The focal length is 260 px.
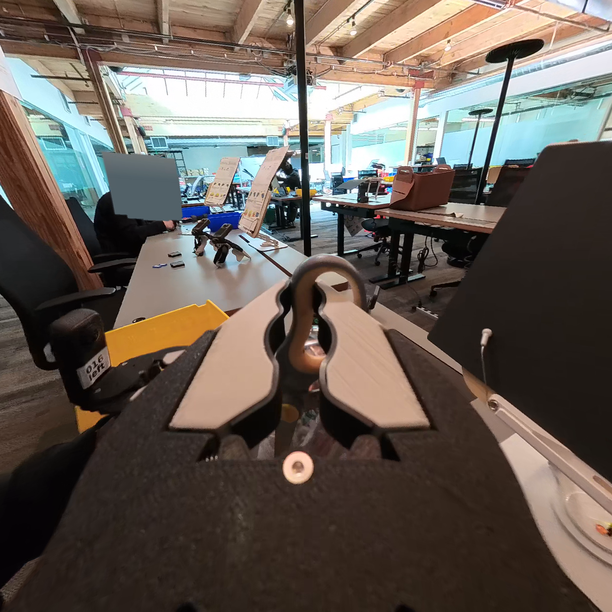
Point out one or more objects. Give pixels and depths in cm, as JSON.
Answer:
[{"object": "yellow bin", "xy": [159, 331], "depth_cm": 61.3}]

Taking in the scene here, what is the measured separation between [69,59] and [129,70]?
0.949 m

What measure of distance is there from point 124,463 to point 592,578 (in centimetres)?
46.4

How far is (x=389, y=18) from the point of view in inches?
174.94

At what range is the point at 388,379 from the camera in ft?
0.252

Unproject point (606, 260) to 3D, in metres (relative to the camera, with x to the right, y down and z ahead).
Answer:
(0.289, -0.044, 0.248)

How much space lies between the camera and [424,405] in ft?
0.226

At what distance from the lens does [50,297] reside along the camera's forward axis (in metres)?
1.039

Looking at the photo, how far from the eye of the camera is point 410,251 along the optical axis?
250.9cm

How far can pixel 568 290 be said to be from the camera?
0.880 ft

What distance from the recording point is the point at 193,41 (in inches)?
169.47

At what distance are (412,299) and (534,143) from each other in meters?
5.053

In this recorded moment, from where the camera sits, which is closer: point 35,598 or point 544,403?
point 35,598

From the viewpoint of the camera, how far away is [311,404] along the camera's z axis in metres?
0.161

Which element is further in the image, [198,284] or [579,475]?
[198,284]

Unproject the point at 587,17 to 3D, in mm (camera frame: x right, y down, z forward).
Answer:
(4287, -4403, 3913)

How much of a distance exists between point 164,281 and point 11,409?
1322 millimetres

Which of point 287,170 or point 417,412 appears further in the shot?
point 287,170
